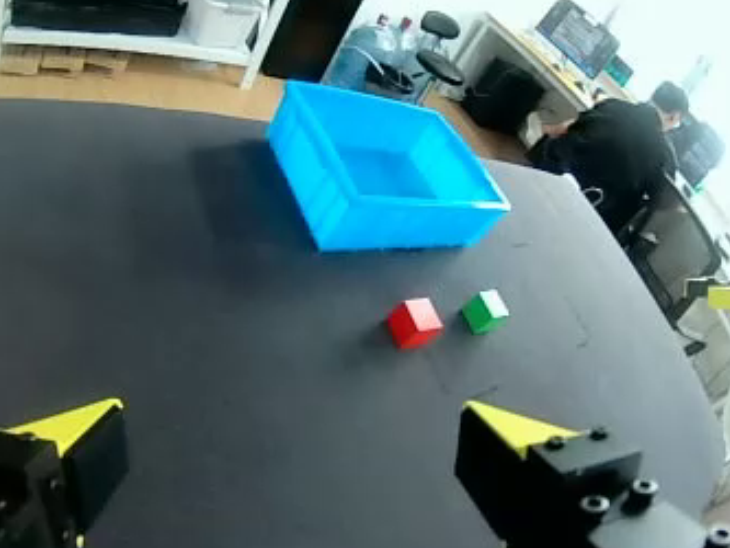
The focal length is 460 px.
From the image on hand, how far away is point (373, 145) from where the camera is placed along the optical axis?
21.54 inches

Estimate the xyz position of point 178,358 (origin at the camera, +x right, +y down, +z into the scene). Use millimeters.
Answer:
(-118, 56, 277)

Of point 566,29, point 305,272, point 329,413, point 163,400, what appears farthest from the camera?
point 566,29

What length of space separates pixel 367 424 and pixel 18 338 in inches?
9.53

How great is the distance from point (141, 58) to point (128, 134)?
1.651m

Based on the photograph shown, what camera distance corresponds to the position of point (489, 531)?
31.2 cm

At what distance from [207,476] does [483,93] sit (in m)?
3.037

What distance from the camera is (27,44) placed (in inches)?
49.41

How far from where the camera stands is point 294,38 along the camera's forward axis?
6.290 feet

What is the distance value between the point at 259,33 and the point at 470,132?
60.58 inches

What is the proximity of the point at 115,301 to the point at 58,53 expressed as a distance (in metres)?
1.658

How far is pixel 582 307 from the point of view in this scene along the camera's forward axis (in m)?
0.604

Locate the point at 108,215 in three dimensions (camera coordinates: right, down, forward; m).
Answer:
(-0.193, -0.043, 0.309)

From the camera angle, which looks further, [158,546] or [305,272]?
[305,272]

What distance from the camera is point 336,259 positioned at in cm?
40.9

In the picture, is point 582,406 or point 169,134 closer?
point 169,134

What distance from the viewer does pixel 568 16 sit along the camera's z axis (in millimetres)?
2530

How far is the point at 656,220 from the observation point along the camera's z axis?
6.757 ft

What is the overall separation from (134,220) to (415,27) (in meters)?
2.476

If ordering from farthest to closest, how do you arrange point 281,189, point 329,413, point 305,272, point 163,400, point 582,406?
point 582,406 > point 281,189 > point 305,272 > point 329,413 > point 163,400

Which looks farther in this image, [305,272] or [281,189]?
[281,189]

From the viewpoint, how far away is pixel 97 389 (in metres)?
0.235

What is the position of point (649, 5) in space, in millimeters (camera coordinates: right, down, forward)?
(2326, -1967, 2630)
